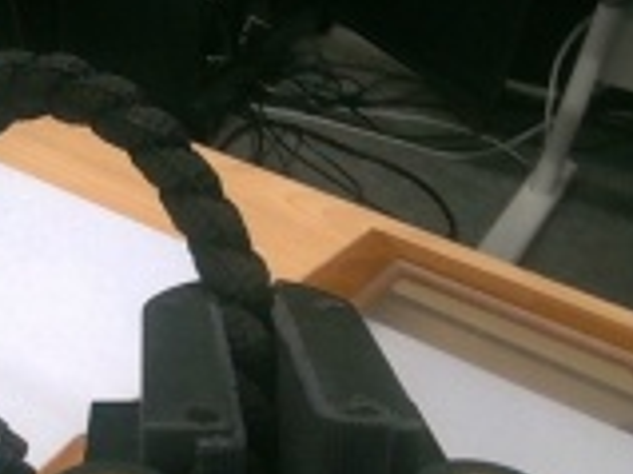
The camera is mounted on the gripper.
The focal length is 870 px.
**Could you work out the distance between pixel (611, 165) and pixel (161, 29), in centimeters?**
93 centimeters.

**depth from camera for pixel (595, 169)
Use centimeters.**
183 centimeters.

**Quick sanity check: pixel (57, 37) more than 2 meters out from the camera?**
No.

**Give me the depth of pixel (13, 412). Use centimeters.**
26 centimeters.

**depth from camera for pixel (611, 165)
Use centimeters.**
186 centimeters.

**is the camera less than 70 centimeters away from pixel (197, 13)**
No.

